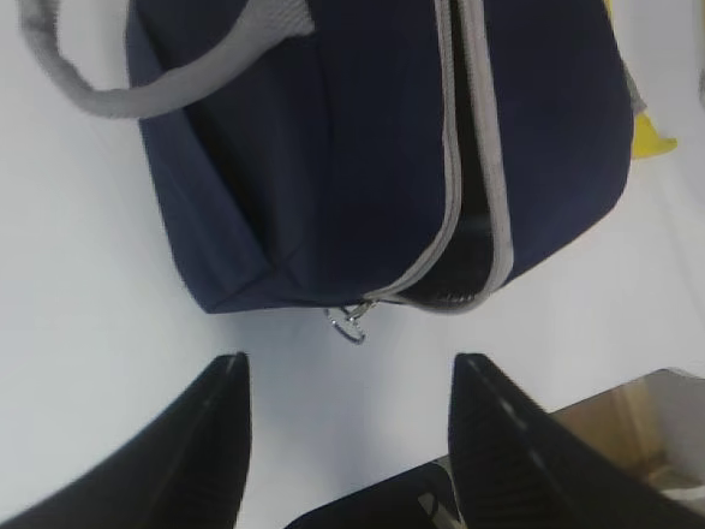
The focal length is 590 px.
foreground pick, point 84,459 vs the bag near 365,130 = The bag near 365,130
